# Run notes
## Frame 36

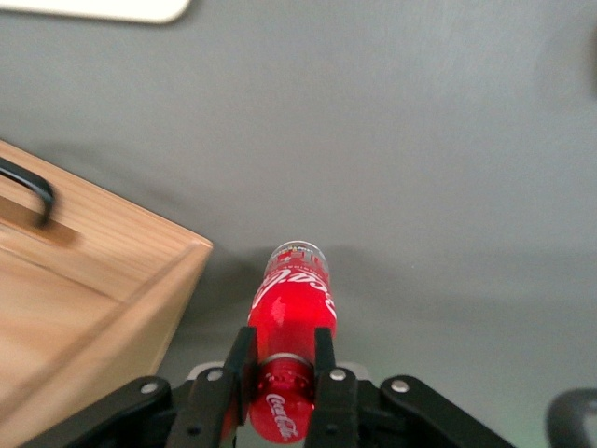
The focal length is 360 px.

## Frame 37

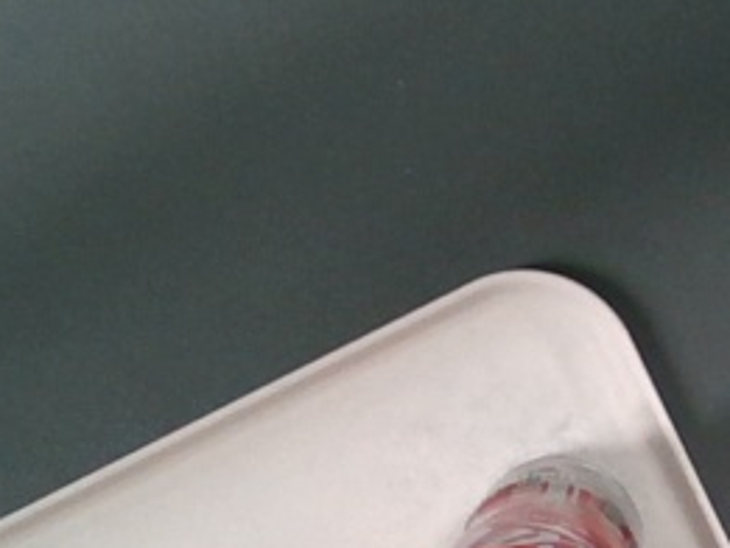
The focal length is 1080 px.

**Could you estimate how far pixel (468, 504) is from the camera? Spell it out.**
Thirty-two centimetres.

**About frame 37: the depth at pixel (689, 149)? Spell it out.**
Thirty-one centimetres.

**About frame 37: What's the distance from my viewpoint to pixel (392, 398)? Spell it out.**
Thirty-three centimetres.

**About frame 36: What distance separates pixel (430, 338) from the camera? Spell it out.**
Forty-two centimetres.

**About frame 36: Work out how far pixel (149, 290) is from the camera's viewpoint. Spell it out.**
Twenty-five centimetres.

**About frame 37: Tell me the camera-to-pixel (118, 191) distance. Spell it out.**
Thirty-five centimetres.

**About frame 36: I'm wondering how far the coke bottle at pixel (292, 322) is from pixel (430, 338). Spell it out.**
Thirty centimetres.

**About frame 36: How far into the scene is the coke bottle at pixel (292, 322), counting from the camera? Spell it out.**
Eighteen centimetres.

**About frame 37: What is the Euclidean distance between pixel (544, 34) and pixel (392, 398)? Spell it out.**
Twelve centimetres.

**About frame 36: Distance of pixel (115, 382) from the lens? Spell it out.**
Twenty-one centimetres.

